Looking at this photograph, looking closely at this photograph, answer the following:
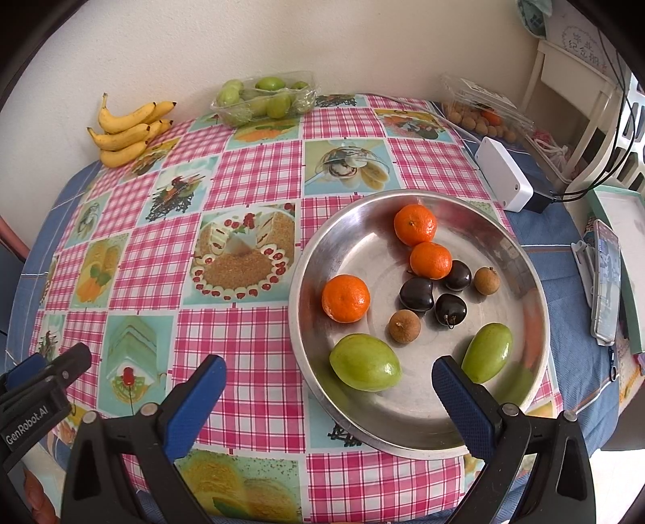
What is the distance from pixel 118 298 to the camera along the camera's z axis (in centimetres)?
22.0

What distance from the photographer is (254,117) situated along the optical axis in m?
0.340

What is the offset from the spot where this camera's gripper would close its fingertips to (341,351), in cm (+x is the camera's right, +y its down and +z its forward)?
(0.8, 0.9, 3.4)

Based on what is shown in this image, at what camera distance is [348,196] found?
0.862ft

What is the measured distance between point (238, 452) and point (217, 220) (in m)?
0.237

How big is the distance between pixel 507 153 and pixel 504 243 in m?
0.170

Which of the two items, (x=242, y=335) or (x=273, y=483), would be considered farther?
(x=242, y=335)

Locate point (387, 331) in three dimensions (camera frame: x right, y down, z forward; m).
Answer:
(0.049, 0.040, 0.198)

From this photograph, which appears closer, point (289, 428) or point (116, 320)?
point (289, 428)

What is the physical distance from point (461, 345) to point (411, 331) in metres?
0.058

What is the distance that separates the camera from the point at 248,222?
0.253 m

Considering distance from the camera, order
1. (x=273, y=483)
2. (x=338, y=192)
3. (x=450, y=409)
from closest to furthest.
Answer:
(x=450, y=409), (x=273, y=483), (x=338, y=192)

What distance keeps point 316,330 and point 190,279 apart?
0.470 feet

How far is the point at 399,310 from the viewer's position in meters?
0.189

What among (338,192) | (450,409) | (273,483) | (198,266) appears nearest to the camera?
(450,409)

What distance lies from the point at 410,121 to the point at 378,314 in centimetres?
35.0

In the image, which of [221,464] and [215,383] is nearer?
[215,383]

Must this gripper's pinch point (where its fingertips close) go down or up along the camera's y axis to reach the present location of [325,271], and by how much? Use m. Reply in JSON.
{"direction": "up", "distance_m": 0.046}

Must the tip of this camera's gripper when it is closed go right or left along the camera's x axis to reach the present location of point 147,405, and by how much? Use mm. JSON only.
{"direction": "left", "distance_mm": 63}

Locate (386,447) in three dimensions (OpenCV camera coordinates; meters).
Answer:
(0.038, 0.105, 0.131)

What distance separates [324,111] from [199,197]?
0.272 meters

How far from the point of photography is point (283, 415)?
17.1 centimetres

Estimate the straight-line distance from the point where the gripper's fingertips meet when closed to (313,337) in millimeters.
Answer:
52

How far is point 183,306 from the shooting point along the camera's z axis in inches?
8.40

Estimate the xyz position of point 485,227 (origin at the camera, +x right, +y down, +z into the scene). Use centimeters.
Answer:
(16.1, -5.7, 21.1)

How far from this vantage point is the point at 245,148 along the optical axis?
1.042 feet

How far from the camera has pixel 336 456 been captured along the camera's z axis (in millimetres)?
154
